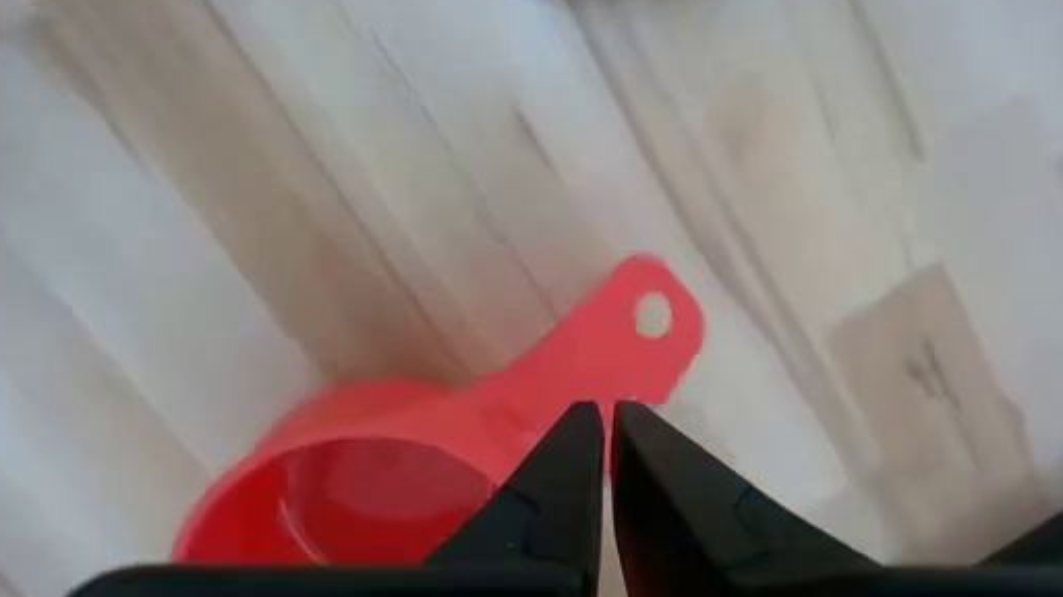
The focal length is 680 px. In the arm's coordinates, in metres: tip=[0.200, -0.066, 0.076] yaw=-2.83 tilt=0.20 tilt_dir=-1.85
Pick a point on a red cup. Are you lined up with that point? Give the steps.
Red cup: pixel (386, 459)
Going straight down, the gripper lands at: (549, 323)
Gap right in the picture ≈ -0.048 m
Gap up in the picture ≈ -0.039 m
Picture right, in the arm's axes = (cos(yaw), sin(yaw)) = (cos(-2.83), sin(-2.83)) = (-0.952, -0.307)
Picture up, in the arm's axes = (-sin(yaw), cos(yaw)) = (0.307, -0.952)
Move = gap right · picture right + gap up · picture up = -0.048 · (-0.952, -0.307) + (-0.039) · (0.307, -0.952) = (0.034, 0.052) m
Target = tip + move = (0.200, -0.066) + (0.034, 0.052) = (0.234, -0.014) m
Distance to move = √(0.034² + 0.052²) = 0.062 m
Lined up (within 0.02 m)? 0.062 ≥ 0.02, so no
